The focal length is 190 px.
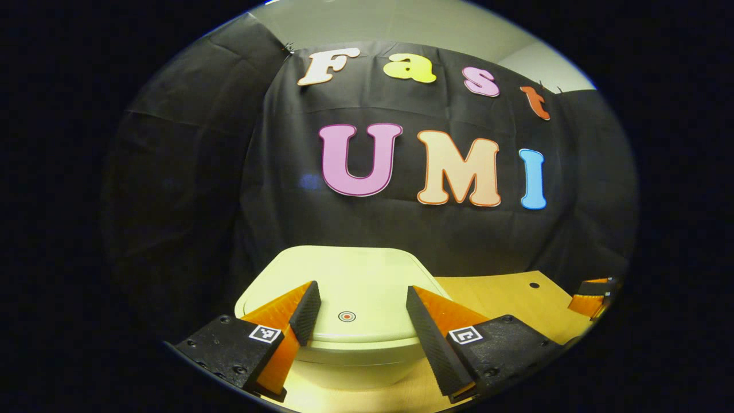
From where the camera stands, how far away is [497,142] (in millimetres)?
553

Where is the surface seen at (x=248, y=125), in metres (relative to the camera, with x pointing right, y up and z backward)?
(-0.490, 0.394, -0.564)

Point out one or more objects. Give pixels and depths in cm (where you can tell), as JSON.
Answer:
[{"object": "wooden table", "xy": [504, 298], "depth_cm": 48.0}, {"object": "garbage bin", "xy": [344, 287]}]

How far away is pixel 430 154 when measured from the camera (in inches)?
23.51

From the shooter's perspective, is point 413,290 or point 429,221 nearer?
point 413,290

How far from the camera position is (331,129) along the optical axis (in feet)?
2.063

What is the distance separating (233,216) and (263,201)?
164mm

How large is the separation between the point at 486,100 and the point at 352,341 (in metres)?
0.945

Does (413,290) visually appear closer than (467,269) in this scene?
Yes

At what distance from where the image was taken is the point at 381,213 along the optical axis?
0.665 meters

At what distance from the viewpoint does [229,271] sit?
22.37 inches

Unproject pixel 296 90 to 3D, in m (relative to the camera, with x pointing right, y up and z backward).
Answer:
(-0.316, 0.611, -0.617)

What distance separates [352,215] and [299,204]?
23.3cm

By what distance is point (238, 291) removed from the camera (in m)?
0.610

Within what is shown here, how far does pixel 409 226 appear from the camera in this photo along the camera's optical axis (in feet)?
2.156

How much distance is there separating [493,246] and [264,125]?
45.82 inches

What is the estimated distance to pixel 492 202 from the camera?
593 mm

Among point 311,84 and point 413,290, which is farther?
point 311,84
